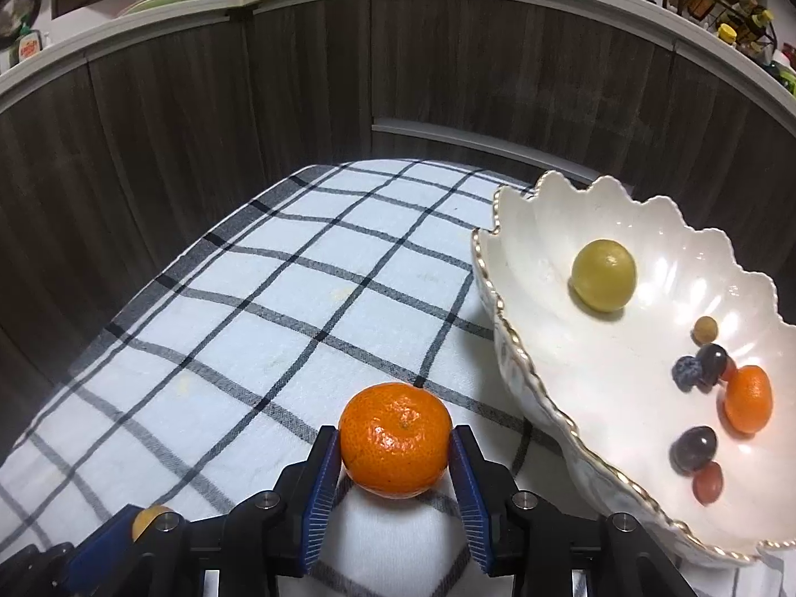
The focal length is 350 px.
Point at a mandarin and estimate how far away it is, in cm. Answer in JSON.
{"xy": [394, 426], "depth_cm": 11.3}
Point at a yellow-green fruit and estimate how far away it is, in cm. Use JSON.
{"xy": [603, 274], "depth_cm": 18.8}
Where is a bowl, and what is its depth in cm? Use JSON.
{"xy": [590, 376], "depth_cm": 17.9}
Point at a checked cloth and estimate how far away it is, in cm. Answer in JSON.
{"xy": [334, 284], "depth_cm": 22.4}
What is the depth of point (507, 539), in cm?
6.6
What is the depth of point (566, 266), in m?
0.23
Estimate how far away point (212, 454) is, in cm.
14.8
